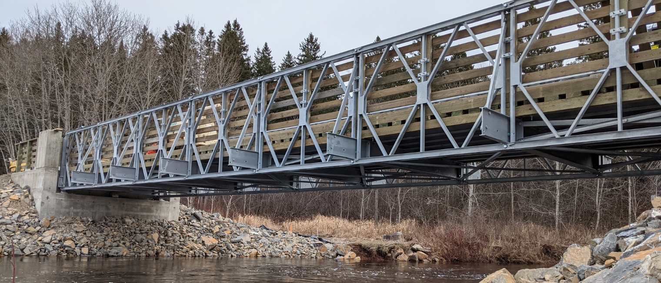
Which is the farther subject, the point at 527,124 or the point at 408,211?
the point at 408,211

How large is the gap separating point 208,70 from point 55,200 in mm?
20875

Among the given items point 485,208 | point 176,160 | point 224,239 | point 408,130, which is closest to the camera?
point 408,130

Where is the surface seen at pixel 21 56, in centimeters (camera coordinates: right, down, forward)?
(-2422, -666, 4269)

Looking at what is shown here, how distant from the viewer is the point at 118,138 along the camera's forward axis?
2342 centimetres

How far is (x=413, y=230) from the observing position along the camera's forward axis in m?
34.4

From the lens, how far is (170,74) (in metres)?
47.5

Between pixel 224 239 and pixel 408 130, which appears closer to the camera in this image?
pixel 408 130

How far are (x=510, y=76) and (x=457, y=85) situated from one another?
33.0 metres

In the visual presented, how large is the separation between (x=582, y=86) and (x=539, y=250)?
21300mm

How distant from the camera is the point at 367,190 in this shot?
171ft

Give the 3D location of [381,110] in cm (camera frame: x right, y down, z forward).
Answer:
(124, -76, 1331)

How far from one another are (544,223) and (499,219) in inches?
171

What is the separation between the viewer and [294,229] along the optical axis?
129ft

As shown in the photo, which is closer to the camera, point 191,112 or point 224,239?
point 191,112

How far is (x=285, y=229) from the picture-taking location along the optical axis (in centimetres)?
4006

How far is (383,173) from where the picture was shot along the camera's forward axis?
1662cm

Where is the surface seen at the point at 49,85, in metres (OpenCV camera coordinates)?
(-21.48, -4.24, 41.66)

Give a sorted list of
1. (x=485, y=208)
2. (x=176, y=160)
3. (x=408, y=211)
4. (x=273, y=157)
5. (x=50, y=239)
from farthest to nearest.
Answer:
(x=408, y=211)
(x=485, y=208)
(x=50, y=239)
(x=176, y=160)
(x=273, y=157)

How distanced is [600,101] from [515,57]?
6.09 ft

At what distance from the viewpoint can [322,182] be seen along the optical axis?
18250 millimetres

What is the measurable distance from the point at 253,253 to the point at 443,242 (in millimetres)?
10582

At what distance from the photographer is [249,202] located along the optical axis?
177 ft
